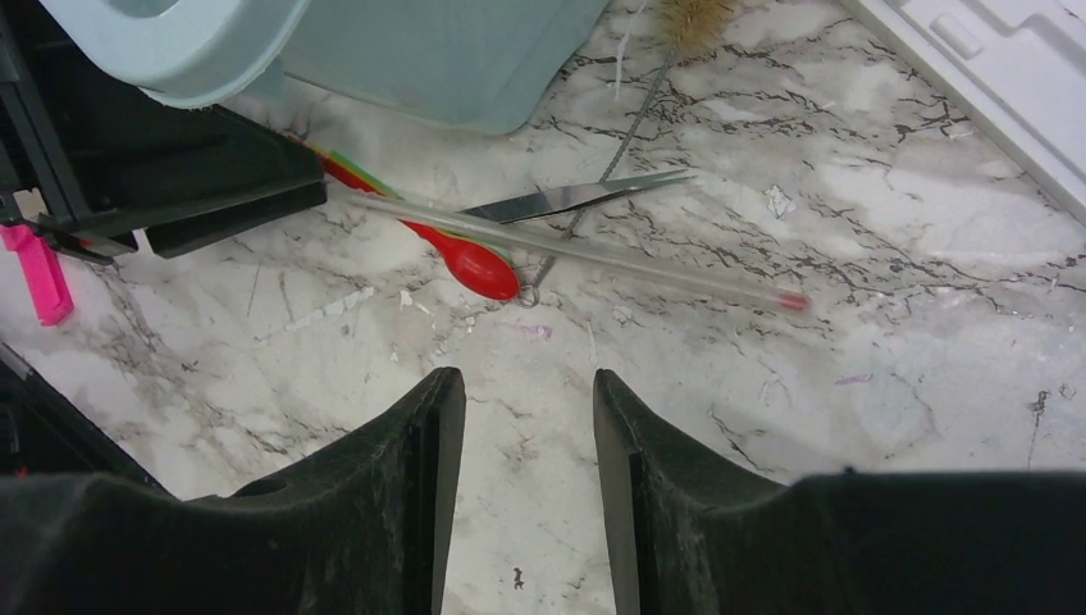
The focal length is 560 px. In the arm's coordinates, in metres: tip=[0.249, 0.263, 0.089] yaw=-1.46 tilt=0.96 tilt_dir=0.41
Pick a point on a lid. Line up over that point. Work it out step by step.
Lid: at (996, 50)
Where the gripper would land: (606, 363)
Gap right in the picture ≈ 0.122 m
Gap up in the picture ≈ 0.093 m
Picture right, in the arm's axes = (cos(yaw), sin(yaw)) = (cos(-1.46), sin(-1.46)) = (0.111, -0.994)
Picture up, in the arm's axes = (-sin(yaw), cos(yaw)) = (0.994, 0.111)
Move = gap right × picture right + gap up × picture up = 0.122 × (0.111, -0.994) + 0.093 × (0.994, 0.111) = (0.106, -0.111) m
New position = tip + move = (0.249, 0.263) + (0.106, -0.111) = (0.355, 0.152) m
Length of the move = √(0.106² + (-0.111)²) = 0.153 m
Lined up before moving (within 0.02 m)? 0.153 ≥ 0.02, so no
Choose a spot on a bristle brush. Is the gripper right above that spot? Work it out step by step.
Bristle brush: at (696, 37)
Where the gripper would land: (606, 363)
Gap right in the picture ≈ 0.036 m
Gap up in the picture ≈ 0.120 m
Picture right, in the arm's axes = (cos(yaw), sin(yaw)) = (cos(-1.46), sin(-1.46)) = (0.111, -0.994)
Picture up, in the arm's axes = (-sin(yaw), cos(yaw)) = (0.994, 0.111)
Move = gap right × picture right + gap up × picture up = 0.036 × (0.111, -0.994) + 0.120 × (0.994, 0.111) = (0.123, -0.022) m
New position = tip + move = (0.249, 0.263) + (0.123, -0.022) = (0.372, 0.241) m
Length of the move = √(0.123² + (-0.022)²) = 0.125 m
Lined up (within 0.02 m)? 0.125 ≥ 0.02, so no
